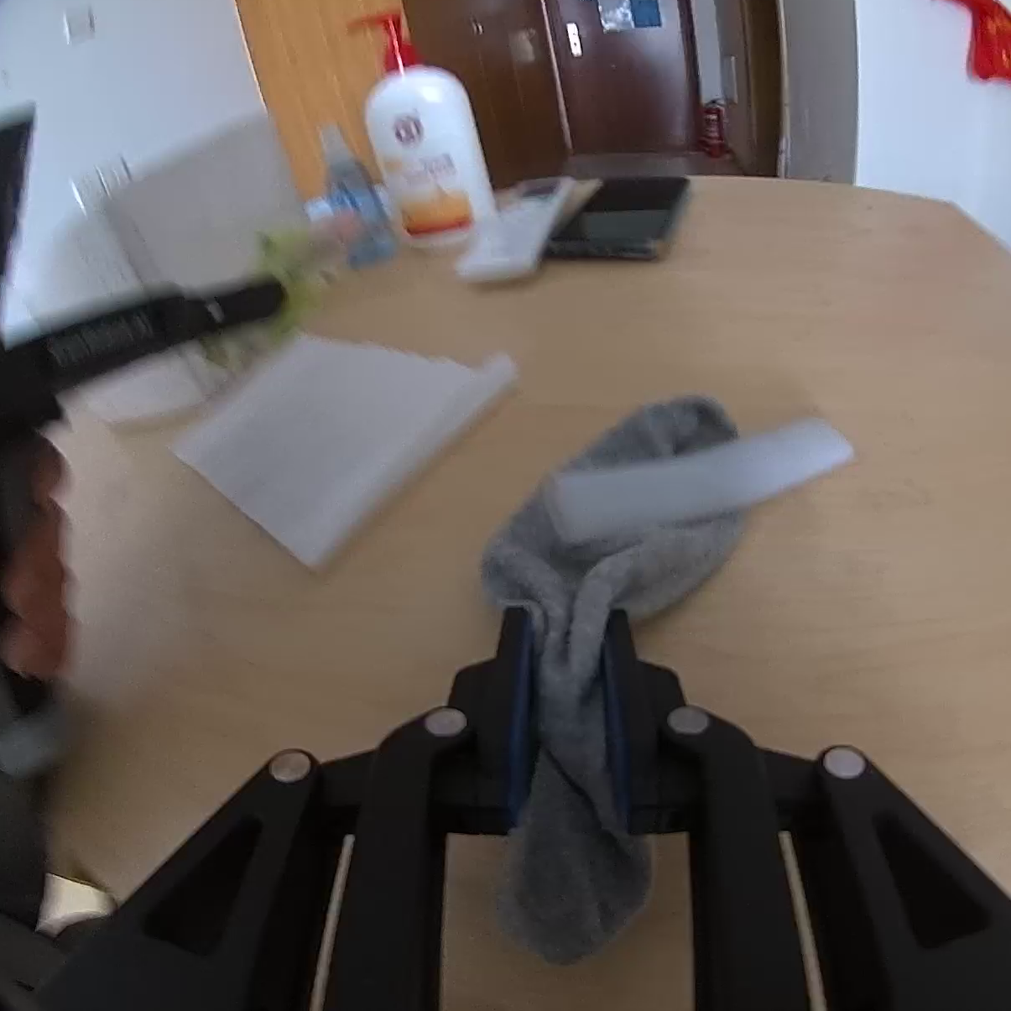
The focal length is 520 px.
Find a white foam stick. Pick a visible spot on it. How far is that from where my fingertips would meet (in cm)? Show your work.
Where the fingertips would meet: pixel (568, 634), depth ≈ 12.9 cm
White foam stick: pixel (588, 505), depth ≈ 14.9 cm
Ahead = object depth − fingertip depth = 14.9 − 12.9 = 2.0 cm
Right of the fingertips ≈ 0.6 cm
Down from the fingertips ≈ -3.3 cm
Straight-line distance = √(ahead² + right² + down²) = √(2.0² + 0.6² + (-3.3)²) = 3.9 cm
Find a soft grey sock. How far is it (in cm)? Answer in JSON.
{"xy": [579, 876], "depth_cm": 7.9}
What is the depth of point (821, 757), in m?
0.064
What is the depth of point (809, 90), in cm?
124.9
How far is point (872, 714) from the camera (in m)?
0.110
